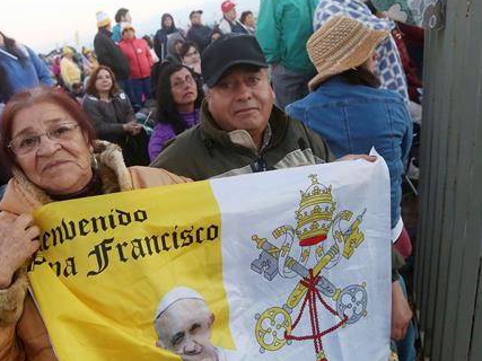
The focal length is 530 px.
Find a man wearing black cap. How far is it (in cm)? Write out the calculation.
Pixel: (241, 121)
Edges: (225, 37), (250, 170)
Size in pixels = sqrt((250 - 225)^2 + (170 - 37)^2) = 135 px
True size ≈ 40.0 cm
Depth = focal length * true size / size in pixels = 530 * 40.0 / 135 = 157.0 cm
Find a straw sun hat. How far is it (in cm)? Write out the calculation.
Pixel: (341, 46)
Edges: (308, 81), (387, 31)
Size in pixels = sqrt((387 - 308)^2 + (81 - 31)^2) = 93 px
True size ≈ 31.1 cm
Depth = focal length * true size / size in pixels = 530 * 31.1 / 93 = 177.2 cm
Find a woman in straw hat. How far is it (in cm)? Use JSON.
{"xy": [357, 133], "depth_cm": 177.8}
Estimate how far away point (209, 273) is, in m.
1.28
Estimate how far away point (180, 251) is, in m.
1.26
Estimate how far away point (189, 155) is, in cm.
155.2
